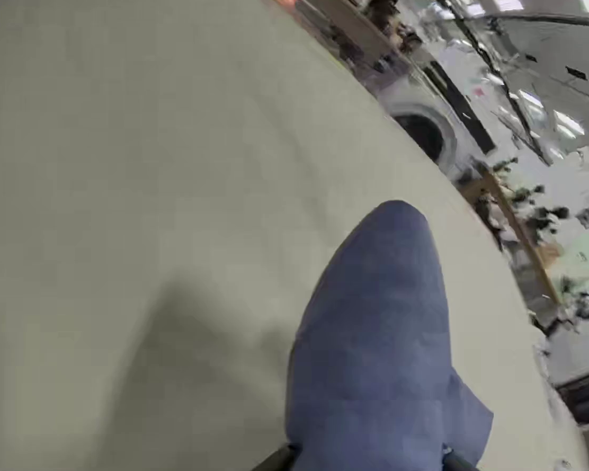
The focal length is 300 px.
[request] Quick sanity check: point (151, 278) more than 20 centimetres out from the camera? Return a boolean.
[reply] false
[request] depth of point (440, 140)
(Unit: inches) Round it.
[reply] 54 inches
